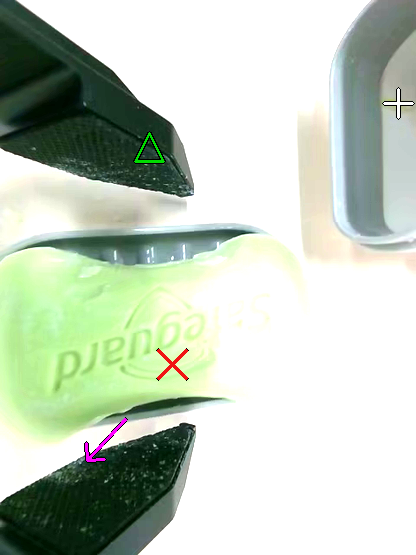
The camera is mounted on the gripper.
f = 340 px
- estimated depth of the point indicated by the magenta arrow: 8 centimeters.
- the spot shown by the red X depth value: 8 centimeters.
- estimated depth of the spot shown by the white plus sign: 11 centimeters.
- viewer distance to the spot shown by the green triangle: 7 centimeters.
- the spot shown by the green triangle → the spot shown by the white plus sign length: 9 centimeters.
